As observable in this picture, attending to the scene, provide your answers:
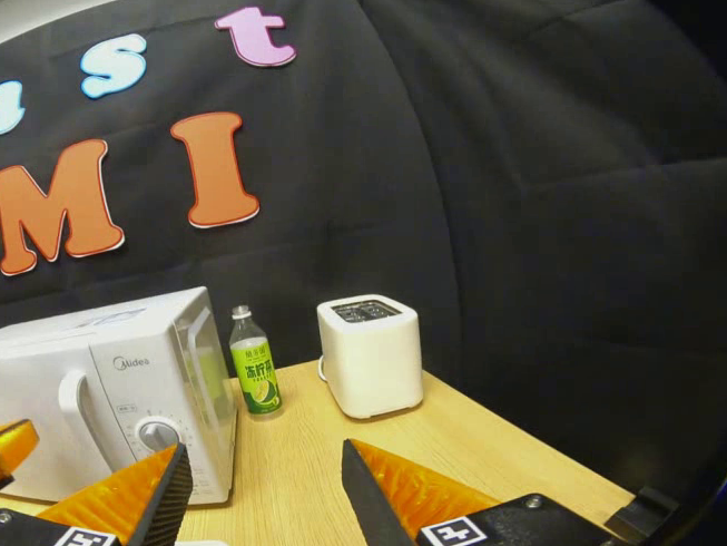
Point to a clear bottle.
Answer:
(254, 362)

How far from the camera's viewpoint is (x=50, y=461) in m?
0.21

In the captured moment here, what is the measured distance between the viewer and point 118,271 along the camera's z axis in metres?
0.68

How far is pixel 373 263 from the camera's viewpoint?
0.87 metres

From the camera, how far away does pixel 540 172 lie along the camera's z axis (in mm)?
682

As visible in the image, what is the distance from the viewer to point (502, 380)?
0.83 metres

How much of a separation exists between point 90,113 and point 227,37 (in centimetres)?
45.8

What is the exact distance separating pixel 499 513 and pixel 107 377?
0.997 feet

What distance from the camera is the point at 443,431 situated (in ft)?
1.40

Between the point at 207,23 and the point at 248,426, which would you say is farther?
the point at 207,23

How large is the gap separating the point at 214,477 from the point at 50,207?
809 mm

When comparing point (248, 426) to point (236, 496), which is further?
point (248, 426)

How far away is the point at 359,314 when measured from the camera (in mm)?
535

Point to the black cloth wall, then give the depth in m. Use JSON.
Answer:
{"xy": [542, 215], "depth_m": 0.703}

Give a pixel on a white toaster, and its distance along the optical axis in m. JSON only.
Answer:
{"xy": [371, 354], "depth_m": 0.461}

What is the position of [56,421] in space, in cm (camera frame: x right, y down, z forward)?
(-27.7, 16.3, 21.5)

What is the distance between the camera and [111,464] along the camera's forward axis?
22.8 cm

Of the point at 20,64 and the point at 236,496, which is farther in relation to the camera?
the point at 20,64

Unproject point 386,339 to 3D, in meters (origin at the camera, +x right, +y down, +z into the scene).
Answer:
(0.033, 0.097, 0.463)

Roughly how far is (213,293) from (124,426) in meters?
0.54
